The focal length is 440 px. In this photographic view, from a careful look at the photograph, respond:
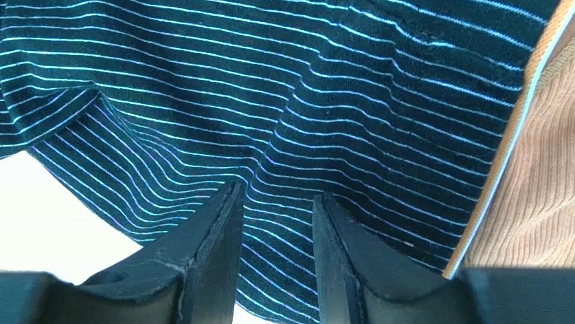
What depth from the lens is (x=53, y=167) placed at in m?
0.184

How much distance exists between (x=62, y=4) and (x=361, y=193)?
132 mm

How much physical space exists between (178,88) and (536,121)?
0.117 metres

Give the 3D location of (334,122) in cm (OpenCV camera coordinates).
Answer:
(1.5, -1.3, 14.4)

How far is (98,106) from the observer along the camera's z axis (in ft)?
0.580

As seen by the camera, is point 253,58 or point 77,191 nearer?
point 253,58

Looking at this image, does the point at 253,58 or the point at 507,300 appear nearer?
the point at 507,300

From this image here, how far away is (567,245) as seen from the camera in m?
0.133

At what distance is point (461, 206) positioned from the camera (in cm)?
13.4

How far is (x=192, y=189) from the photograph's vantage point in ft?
0.571

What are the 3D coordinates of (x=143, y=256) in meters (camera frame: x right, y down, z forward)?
(-0.029, 0.019, 0.088)

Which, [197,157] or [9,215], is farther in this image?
[9,215]

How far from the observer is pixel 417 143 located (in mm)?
133

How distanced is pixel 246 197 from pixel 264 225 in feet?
0.041

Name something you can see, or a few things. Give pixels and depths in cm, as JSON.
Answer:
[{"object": "underwear", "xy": [256, 37], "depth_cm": 14.6}]

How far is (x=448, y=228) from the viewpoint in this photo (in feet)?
0.452

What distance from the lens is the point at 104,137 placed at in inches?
7.05

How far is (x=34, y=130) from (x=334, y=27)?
12.8 centimetres
